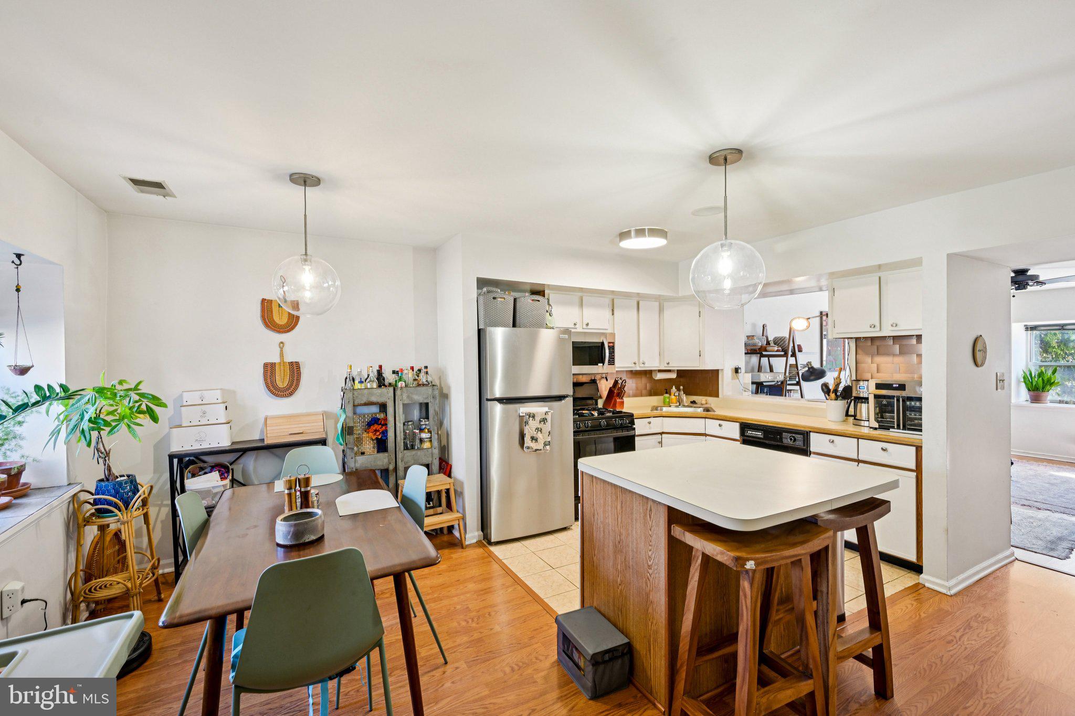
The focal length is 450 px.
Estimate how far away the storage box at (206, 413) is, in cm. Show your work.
Opposite edges: (180, 415), (227, 413)
Real size ≈ 32.3 cm
Apparent size = sqrt((227 - 180)^2 + (415 - 413)^2) = 47 px
Distance from the camera = focal length * real size / apparent size = 450 * 32.3 / 47 = 309.3 cm
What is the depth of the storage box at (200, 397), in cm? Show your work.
Opposite edges: (181, 398), (223, 395)
Real size ≈ 29.0 cm
Apparent size = sqrt((223 - 181)^2 + (398 - 395)^2) = 42 px
Distance from the camera = focal length * real size / apparent size = 450 * 29.0 / 42 = 310.7 cm
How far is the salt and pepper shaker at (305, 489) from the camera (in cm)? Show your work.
Opposite edges: (303, 474), (305, 508)
Real size ≈ 15.2 cm
Apparent size = sqrt((305 - 303)^2 + (508 - 474)^2) = 34 px
Distance from the camera = focal length * real size / apparent size = 450 * 15.2 / 34 = 201.2 cm
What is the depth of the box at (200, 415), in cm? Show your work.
Opposite edges: (180, 416), (227, 412)
Real size ≈ 32.5 cm
Apparent size = sqrt((227 - 180)^2 + (416 - 412)^2) = 47 px
Distance from the camera = focal length * real size / apparent size = 450 * 32.5 / 47 = 311.2 cm
